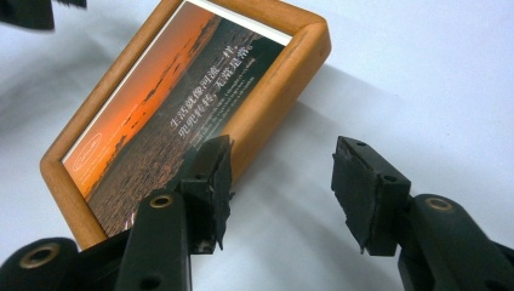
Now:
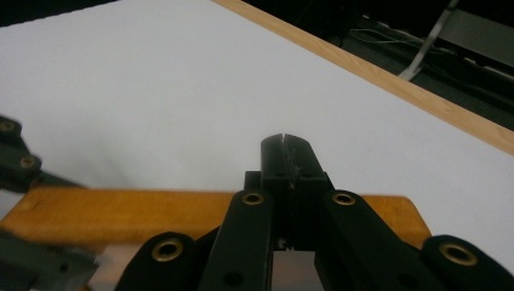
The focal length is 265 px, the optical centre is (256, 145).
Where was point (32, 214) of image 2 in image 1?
moved
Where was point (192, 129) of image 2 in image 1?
hidden
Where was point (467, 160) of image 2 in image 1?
out of view
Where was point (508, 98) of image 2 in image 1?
out of view
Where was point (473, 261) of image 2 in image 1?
on the gripper
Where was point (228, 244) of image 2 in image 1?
on the gripper
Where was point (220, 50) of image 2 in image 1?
out of view
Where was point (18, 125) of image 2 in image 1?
moved
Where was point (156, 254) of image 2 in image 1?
on the gripper
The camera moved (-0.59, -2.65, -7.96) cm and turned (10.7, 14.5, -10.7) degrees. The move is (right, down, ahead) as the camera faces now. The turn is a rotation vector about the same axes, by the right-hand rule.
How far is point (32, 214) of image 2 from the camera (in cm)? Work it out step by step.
In image 1: it moved, so can't triangulate
Estimated depth ≈ 8.5 cm
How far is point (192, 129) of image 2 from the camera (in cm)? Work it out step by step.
In image 1: hidden, so can't triangulate
Estimated depth ≈ 30.0 cm
